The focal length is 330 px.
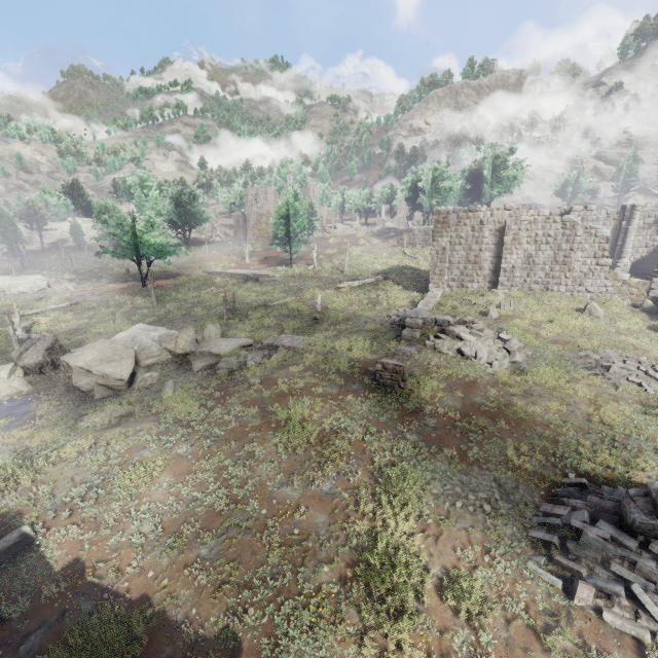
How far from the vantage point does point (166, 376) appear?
1812 centimetres

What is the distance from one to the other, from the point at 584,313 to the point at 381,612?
20.9 metres

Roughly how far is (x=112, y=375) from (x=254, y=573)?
1323 centimetres

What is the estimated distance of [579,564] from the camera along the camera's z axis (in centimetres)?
747

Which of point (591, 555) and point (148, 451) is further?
point (148, 451)

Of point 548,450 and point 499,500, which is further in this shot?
point 548,450

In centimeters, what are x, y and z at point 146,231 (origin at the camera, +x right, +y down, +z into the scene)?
(-2375, -1264, 4281)

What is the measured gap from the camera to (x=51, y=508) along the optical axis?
9141mm

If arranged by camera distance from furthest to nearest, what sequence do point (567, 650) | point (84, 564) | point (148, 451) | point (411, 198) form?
point (411, 198) → point (148, 451) → point (84, 564) → point (567, 650)

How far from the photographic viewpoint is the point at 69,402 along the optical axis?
16281 mm

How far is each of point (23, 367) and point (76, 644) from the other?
62.1 feet

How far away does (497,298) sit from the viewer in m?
22.3

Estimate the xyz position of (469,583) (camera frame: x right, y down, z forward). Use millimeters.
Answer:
(3179, 5765, 7453)

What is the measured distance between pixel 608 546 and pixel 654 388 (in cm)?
1002

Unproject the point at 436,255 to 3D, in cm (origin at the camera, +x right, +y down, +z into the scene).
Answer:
(851, -582, 2605)

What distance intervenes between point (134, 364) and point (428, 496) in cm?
1581

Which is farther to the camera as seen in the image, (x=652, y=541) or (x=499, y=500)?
(x=499, y=500)

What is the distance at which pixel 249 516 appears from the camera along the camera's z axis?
9008 mm

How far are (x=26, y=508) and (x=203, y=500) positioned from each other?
4.73 m

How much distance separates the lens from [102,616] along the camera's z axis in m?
6.91

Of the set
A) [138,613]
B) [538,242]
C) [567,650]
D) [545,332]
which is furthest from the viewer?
[538,242]

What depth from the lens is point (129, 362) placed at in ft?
57.9

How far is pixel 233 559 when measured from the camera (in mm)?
7965
